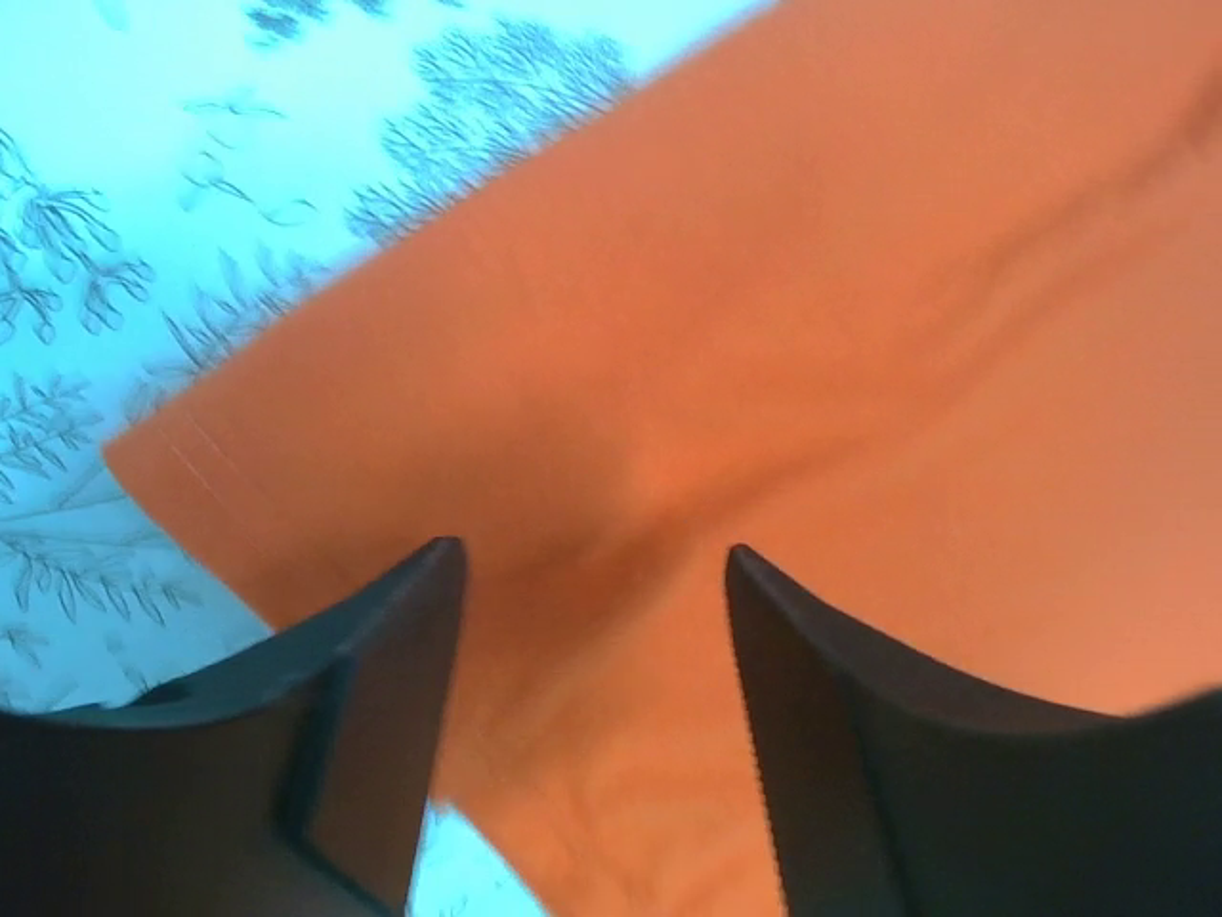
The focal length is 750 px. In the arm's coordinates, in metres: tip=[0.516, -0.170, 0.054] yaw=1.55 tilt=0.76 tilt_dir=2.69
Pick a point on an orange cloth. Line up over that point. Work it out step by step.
Orange cloth: pixel (860, 304)
Spot straight below the gripper: (543, 516)
Gap right in the picture: about 0.087 m
Gap up in the picture: about 0.051 m
Picture right, in the arm's axes = (cos(yaw), sin(yaw)) = (cos(1.55), sin(1.55)) = (0.021, 1.000)
Picture up, in the arm's axes = (-sin(yaw), cos(yaw)) = (-1.000, 0.021)
Move = gap right * picture right + gap up * picture up = 0.087 * (0.021, 1.000) + 0.051 * (-1.000, 0.021) = (-0.049, 0.088) m
New position = tip + move = (0.516, -0.170) + (-0.049, 0.088) = (0.467, -0.082) m
Distance to move = sqrt((-0.049)^2 + 0.088^2) = 0.101 m
Lined up before moving (within 0.02 m)? 0.101 >= 0.02, so no
